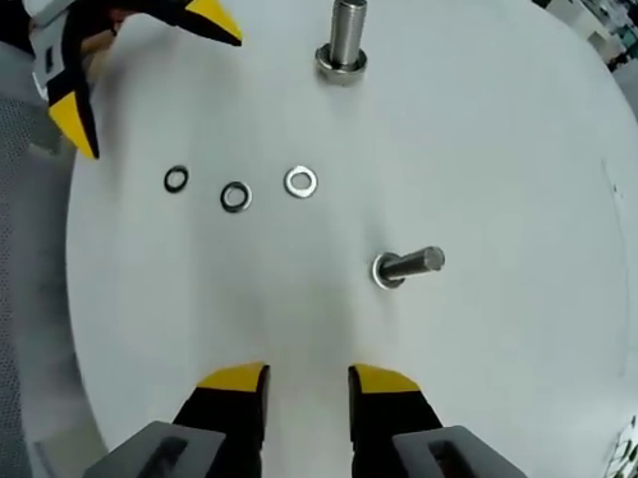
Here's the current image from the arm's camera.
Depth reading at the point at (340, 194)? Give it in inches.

6.1 inches

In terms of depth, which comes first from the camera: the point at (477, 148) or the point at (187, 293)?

the point at (187, 293)

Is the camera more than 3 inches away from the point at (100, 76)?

yes

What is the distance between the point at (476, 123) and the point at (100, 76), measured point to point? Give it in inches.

13.7 inches

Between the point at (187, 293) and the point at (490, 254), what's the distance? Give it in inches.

7.4 inches

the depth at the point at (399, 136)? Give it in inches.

6.5 inches

